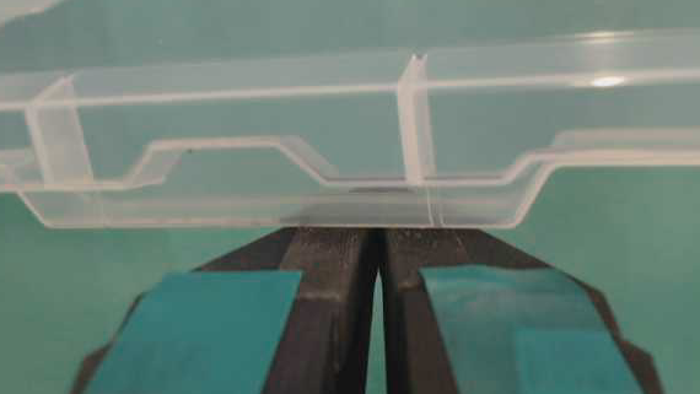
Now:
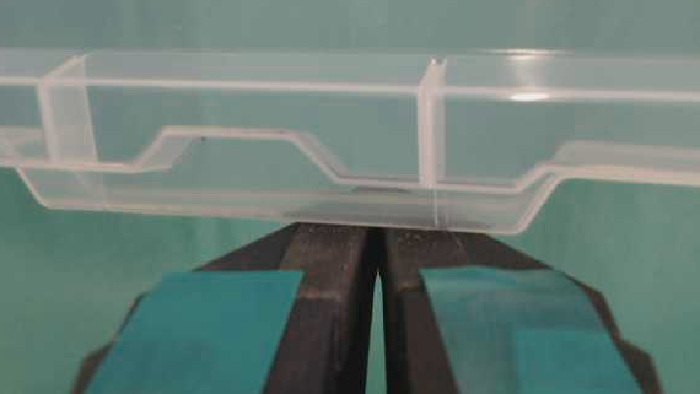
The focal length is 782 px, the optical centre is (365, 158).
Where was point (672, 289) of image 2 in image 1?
[685, 246]
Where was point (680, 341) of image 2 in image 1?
[695, 294]
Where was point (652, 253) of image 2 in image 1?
[666, 215]
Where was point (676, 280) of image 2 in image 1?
[688, 238]
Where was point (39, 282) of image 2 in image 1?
[104, 278]
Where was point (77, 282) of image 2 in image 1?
[140, 275]
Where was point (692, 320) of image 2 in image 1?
out of view
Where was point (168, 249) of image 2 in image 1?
[223, 239]
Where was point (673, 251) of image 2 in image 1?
[685, 211]
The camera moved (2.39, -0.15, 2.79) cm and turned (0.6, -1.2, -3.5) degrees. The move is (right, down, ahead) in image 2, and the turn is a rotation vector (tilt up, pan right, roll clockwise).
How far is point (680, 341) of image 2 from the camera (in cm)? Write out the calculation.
Same point in image 1: (695, 294)
Lens distortion: small
Without the rotation = (695, 294) rotated by (-0.6, 1.2, 3.5) degrees = (706, 324)
Disparity in x = 706 − 680 = 26 px
Pixels from centre = 706 − 365 = 341 px
Depth = (focal length × move right − pixels from centre × move ahead) ÷ disparity = (782 × 2.39 − 341 × 2.79) ÷ 26 = (1868.98 − 951.39) ÷ 26 = 917.59 ÷ 26 = 35.3 cm
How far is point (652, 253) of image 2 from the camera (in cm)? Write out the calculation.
Same point in image 1: (666, 215)
Lens distortion: small
Without the rotation = (666, 215) rotated by (-0.6, 1.2, 3.5) degrees = (681, 243)
Disparity in x = 681 − 652 = 29 px
Pixels from centre = 681 − 365 = 316 px
Depth = (focal length × move right − pixels from centre × move ahead) ÷ disparity = (782 × 2.39 − 316 × 2.79) ÷ 29 = (1868.98 − 881.64) ÷ 29 = 987.34 ÷ 29 = 34.0 cm
